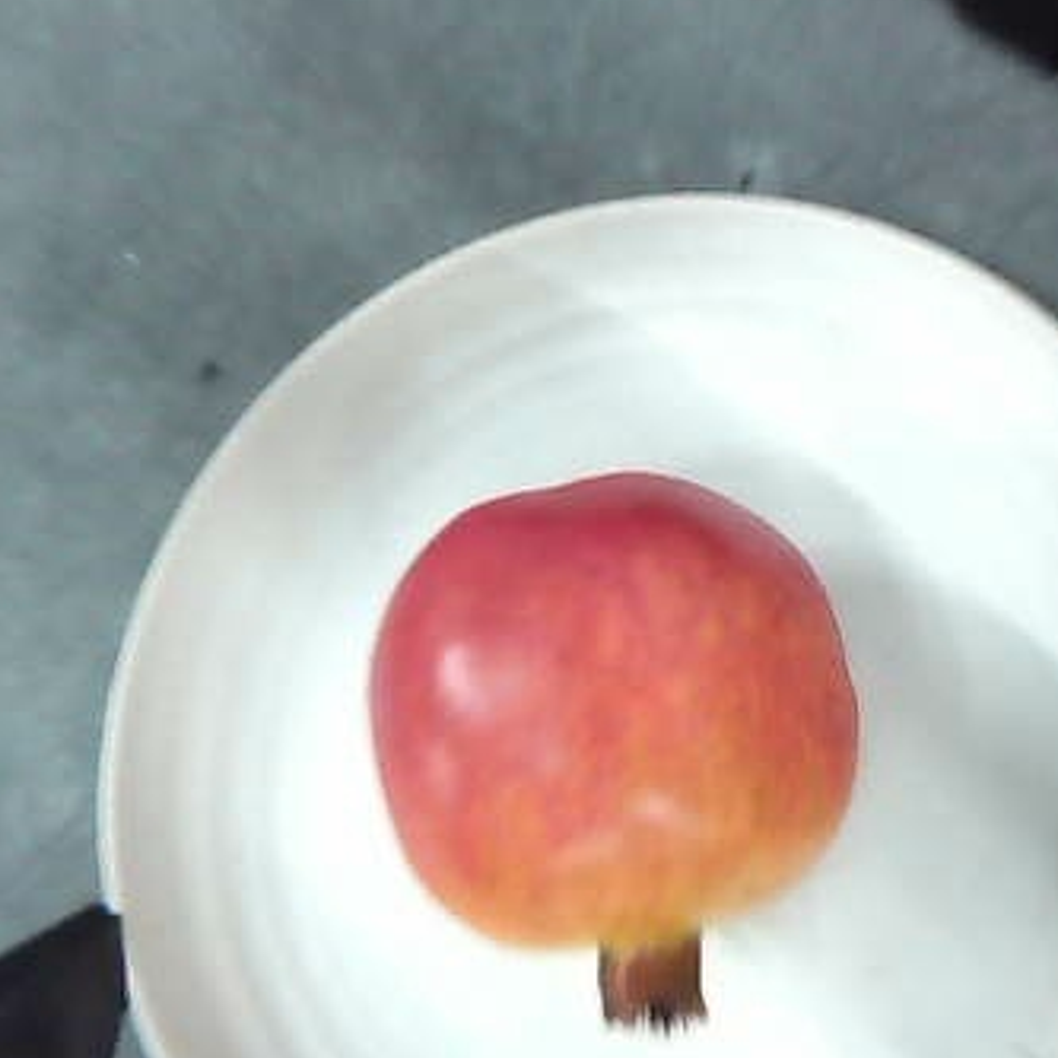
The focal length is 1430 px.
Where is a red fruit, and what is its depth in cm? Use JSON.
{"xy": [614, 706], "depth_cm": 19.2}
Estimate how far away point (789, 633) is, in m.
0.210
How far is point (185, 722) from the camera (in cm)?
27.7
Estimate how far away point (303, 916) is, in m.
0.274
